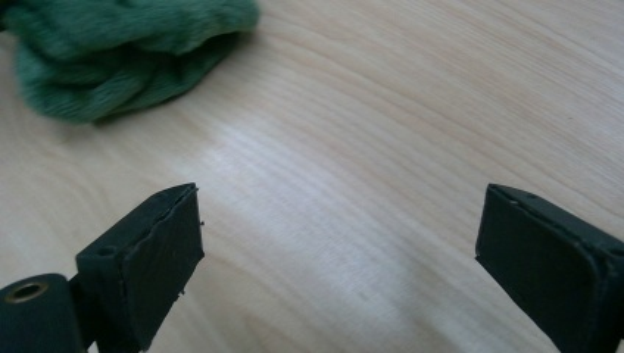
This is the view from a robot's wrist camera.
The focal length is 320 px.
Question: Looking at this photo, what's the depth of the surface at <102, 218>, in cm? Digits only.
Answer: 13.4

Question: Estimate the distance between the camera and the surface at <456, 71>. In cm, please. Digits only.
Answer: 16.7

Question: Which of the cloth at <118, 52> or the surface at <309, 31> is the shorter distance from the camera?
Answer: cloth at <118, 52>

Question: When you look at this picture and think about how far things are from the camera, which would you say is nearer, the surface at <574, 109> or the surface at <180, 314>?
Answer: surface at <180, 314>

